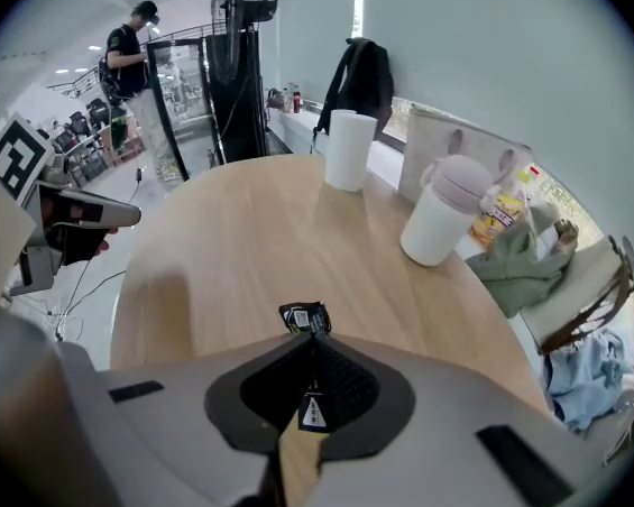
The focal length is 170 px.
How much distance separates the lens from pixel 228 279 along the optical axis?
0.592ft

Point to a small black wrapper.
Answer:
(305,317)

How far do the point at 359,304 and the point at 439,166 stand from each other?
0.167m

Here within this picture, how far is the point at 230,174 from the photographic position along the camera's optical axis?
34.2cm

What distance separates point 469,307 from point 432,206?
0.457 ft

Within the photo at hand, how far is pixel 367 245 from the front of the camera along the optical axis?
0.225m

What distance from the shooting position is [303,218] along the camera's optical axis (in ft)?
0.830

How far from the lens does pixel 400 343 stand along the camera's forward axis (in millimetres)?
147

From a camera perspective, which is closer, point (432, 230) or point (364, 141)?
point (432, 230)

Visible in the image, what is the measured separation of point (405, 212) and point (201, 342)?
346mm

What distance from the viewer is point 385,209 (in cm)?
28.2

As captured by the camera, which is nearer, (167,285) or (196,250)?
(167,285)

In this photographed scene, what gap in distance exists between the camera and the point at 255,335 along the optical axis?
146 millimetres

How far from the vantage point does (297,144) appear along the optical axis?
3.723 ft

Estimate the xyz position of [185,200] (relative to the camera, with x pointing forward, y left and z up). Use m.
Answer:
(0.278, 0.260, 0.106)

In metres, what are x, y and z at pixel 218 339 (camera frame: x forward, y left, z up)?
(0.139, 0.095, -0.083)

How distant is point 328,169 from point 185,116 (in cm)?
292.1
